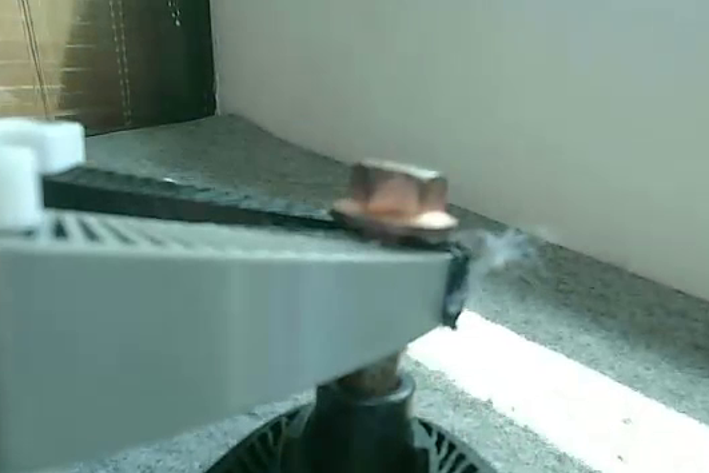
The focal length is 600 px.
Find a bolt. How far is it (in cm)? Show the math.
Position in the image: (394, 199)
Endpoints: (391, 236), (404, 165)
Apparent span = sqrt((404 - 391)^2 + (236 - 165)^2) = 72 px
Real span: about 1.2 cm
Depth = focal length * real span / apparent span = 600 * 1.2 / 72 = 10.0 cm
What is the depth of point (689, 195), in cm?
43.2
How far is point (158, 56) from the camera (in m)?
0.68
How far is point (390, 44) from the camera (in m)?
0.55
